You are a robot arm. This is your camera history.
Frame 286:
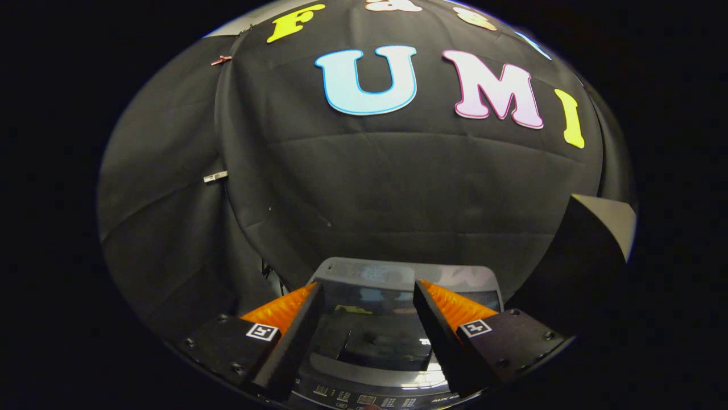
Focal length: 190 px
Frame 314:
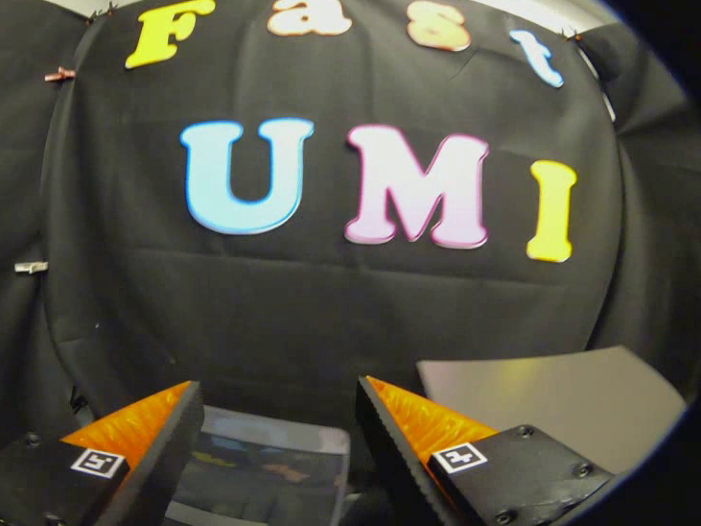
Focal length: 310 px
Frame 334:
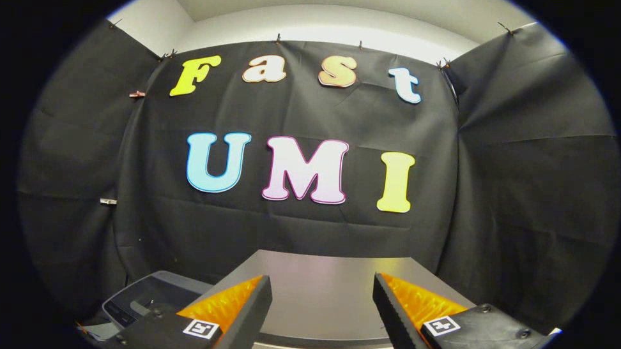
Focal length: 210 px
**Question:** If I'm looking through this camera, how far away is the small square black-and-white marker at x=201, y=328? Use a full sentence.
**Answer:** The scene depth at the small square black-and-white marker at x=201, y=328 is 0.056 m.

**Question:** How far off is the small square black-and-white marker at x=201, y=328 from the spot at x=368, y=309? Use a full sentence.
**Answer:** The estimated distance from the small square black-and-white marker at x=201, y=328 to the spot at x=368, y=309 is 0.238 m.

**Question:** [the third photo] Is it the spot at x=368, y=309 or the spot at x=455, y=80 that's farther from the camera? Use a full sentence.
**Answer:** For the spot at x=368, y=309 versus the spot at x=455, y=80, the deeper object is the spot at x=455, y=80.

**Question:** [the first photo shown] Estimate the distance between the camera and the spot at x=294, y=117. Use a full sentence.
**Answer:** From the look of it, the spot at x=294, y=117 is 0.513 m from the camera.

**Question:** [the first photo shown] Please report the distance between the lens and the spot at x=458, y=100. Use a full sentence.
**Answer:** Looking through the camera, the spot at x=458, y=100 is about 0.414 m away.

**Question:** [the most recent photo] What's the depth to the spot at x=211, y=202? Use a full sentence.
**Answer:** The camera is separated from the spot at x=211, y=202 by 0.856 m.

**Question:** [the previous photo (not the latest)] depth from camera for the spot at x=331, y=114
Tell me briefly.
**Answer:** The spot at x=331, y=114 sits 0.675 m from the camera.

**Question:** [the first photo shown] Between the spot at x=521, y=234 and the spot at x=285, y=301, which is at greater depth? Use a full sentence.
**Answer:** Between the spot at x=521, y=234 and the spot at x=285, y=301, the greater distance from the camera belongs to the spot at x=521, y=234.

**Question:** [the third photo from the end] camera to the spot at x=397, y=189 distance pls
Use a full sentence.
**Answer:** From the look of it, the spot at x=397, y=189 is 0.596 m from the camera.

